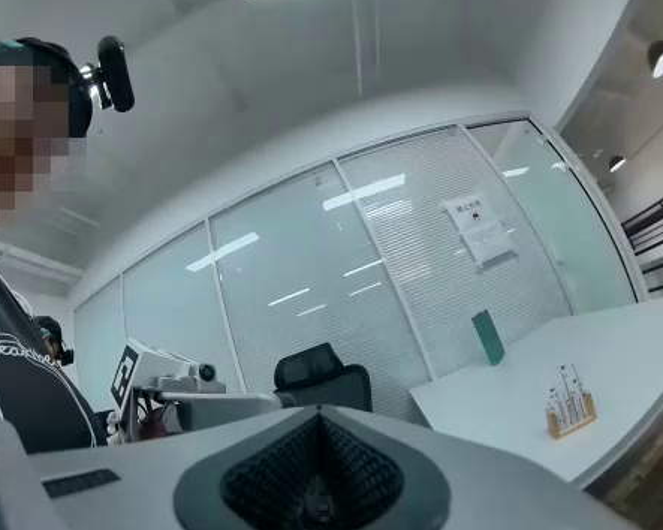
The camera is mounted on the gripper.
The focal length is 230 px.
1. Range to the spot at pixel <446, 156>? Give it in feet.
About 5.3 ft
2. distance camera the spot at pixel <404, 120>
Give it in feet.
About 5.9 ft
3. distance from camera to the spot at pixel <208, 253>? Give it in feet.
About 5.3 ft
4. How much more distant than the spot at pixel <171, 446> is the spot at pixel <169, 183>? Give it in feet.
About 6.2 ft
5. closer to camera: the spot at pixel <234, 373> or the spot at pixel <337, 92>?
The spot at pixel <234, 373>
